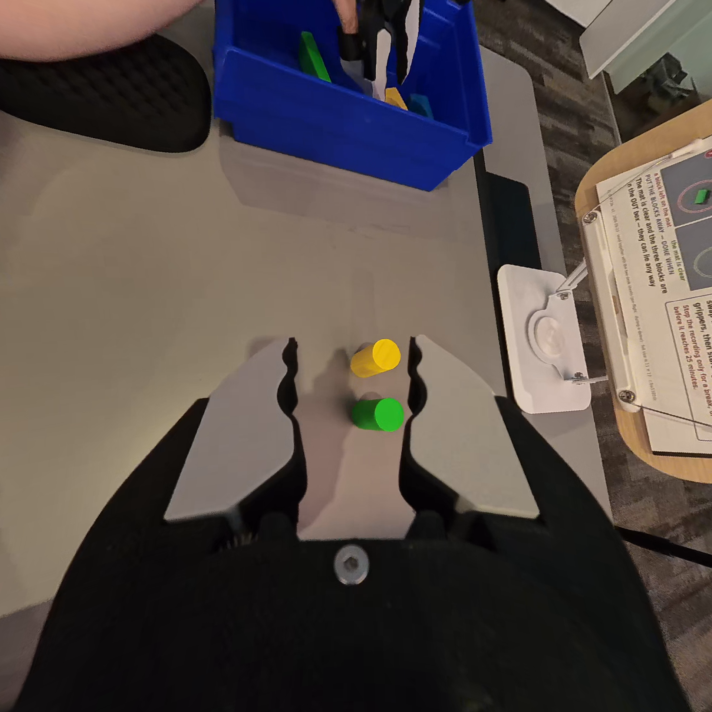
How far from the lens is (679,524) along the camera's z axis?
168.0cm

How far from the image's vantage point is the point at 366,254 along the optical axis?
0.374 m

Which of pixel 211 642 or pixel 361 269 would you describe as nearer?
pixel 211 642

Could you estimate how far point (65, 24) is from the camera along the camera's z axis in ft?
0.773

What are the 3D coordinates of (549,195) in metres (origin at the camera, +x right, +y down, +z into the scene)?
(0.352, -0.291, 0.543)

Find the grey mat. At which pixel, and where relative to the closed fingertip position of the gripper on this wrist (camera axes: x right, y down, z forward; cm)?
(154, 289), offset (-18.7, -5.6, 13.4)

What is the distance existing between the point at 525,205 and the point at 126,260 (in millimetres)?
579

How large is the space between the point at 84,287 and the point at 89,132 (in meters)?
0.150

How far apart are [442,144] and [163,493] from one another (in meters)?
0.411

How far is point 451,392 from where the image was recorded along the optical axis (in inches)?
3.74

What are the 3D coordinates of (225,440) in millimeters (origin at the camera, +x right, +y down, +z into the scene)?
(-34, 22, 78)

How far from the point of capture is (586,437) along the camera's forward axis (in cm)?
46.2

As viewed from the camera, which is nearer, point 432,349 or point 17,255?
point 432,349

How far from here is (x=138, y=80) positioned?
290mm

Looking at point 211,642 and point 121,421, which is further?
point 121,421

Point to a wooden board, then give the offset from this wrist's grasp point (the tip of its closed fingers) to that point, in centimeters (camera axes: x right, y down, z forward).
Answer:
(629,166), offset (28.8, -19.2, 16.8)

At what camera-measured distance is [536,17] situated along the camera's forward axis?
7.247 feet

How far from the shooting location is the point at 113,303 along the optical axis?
265 millimetres

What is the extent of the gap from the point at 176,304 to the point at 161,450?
252mm

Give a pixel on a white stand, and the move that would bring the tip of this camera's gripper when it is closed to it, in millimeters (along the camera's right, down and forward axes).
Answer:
(543, 339), offset (283, -19, 304)

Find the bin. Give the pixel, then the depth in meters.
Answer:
[346,127], 0.317 meters
